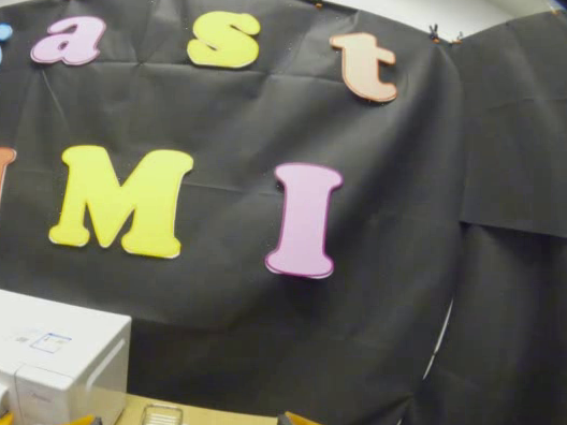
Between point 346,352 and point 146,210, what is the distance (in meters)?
0.657

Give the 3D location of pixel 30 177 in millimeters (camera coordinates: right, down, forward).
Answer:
(-650, -146, 736)

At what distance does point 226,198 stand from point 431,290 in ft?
1.981

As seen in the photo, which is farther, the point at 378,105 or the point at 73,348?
the point at 378,105

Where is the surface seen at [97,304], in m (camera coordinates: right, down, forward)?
(-0.470, 0.256, 0.749)

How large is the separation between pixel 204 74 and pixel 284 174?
14.48 inches

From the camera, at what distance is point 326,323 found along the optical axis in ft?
2.683

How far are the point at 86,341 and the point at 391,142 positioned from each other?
85.7 centimetres

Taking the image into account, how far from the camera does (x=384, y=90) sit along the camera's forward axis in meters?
0.884

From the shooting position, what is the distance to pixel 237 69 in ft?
2.781

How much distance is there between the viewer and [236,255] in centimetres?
80.4

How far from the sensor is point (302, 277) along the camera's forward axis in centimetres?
81.9

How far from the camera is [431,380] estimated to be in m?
0.807

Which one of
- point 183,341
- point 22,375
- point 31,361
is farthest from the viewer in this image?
point 183,341

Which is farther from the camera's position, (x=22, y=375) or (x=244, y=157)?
(x=244, y=157)

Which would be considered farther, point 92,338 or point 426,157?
point 426,157

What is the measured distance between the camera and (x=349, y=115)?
86.8 cm

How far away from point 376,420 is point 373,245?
22.89 inches

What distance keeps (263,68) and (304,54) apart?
132mm

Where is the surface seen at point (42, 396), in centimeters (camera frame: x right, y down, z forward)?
(-28.6, 24.9, 28.3)

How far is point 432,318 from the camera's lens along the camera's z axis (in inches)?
33.54

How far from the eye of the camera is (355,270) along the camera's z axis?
2.744 ft

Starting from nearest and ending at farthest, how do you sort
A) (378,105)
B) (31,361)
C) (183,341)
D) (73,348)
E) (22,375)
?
(22,375)
(31,361)
(73,348)
(183,341)
(378,105)
